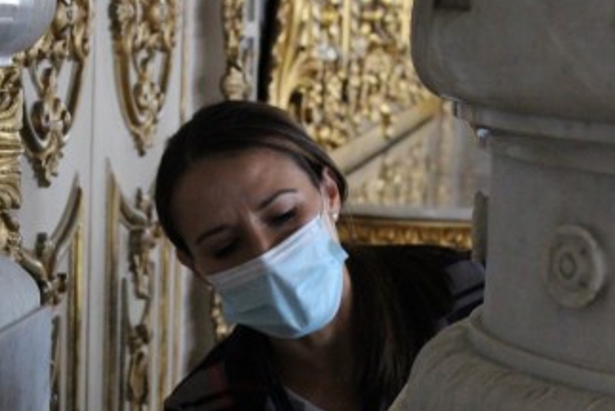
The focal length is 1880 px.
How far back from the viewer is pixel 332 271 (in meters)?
2.23

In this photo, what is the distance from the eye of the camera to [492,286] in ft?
3.51

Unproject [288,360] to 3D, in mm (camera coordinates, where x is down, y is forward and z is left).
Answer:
(193, 2347, 24)

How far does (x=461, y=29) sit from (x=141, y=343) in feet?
7.80

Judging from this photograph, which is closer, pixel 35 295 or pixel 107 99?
pixel 35 295

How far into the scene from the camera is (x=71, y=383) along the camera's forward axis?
9.60 ft

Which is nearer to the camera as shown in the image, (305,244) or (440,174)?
(305,244)

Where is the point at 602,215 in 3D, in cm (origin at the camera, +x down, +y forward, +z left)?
(1, 98, -15)

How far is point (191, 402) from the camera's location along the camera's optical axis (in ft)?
7.50

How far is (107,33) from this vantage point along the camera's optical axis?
10.0 feet

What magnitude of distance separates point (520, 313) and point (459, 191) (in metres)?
3.66

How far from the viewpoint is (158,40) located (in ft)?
11.0

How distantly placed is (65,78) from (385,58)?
3125 mm

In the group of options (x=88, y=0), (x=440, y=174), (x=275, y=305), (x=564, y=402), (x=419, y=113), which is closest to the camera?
(x=564, y=402)

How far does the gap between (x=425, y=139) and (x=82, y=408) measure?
3.53 m

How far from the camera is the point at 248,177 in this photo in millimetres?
2289

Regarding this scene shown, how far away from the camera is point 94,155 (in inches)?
118

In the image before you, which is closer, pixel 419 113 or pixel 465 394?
pixel 465 394

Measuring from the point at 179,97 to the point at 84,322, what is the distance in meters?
0.77

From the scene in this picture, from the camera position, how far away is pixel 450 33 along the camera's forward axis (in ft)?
3.31

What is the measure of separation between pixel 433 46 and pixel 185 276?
2745 mm

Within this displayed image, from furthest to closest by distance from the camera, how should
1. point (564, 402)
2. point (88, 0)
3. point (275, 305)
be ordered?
point (88, 0)
point (275, 305)
point (564, 402)

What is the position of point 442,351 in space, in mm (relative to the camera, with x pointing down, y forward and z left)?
(84, 1093, -78)
